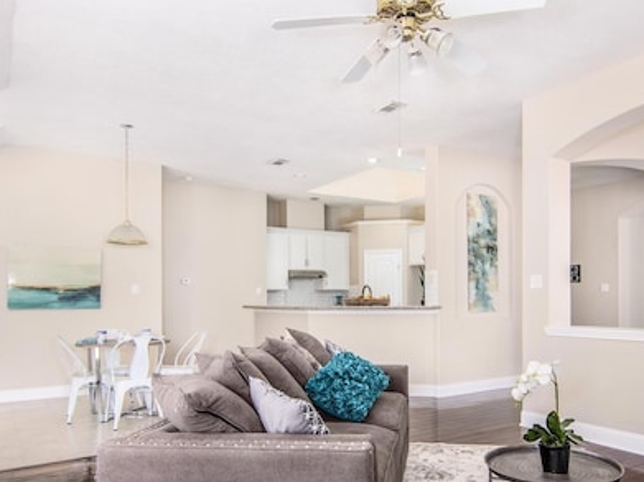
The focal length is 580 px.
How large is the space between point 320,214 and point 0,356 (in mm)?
5339

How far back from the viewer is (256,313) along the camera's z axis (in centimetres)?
827

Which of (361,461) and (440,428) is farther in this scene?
(440,428)

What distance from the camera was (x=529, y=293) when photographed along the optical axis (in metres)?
4.83

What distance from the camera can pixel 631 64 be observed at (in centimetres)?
410

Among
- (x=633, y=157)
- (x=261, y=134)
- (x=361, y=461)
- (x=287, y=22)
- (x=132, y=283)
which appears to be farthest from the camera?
(x=132, y=283)

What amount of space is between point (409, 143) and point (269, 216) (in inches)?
161

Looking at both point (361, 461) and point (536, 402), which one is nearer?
point (361, 461)

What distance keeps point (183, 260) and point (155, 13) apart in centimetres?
529

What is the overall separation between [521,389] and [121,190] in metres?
5.93

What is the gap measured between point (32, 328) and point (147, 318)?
4.15 ft

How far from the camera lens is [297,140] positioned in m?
6.32

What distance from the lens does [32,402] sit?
6.39 meters

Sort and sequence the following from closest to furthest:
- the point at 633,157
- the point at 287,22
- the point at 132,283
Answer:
the point at 287,22 < the point at 633,157 < the point at 132,283

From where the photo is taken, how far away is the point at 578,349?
447 centimetres

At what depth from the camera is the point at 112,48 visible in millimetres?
4045

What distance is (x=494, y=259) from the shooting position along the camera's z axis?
265 inches

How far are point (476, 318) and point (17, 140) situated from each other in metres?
5.37

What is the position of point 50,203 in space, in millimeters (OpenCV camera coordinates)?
(-3084, -415, 6851)

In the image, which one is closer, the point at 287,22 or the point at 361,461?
the point at 361,461

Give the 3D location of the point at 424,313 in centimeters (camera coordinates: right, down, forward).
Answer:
(113, 80, 628)

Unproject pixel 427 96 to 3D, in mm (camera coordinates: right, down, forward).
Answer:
(893, -1210, 4902)

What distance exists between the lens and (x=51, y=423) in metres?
5.27
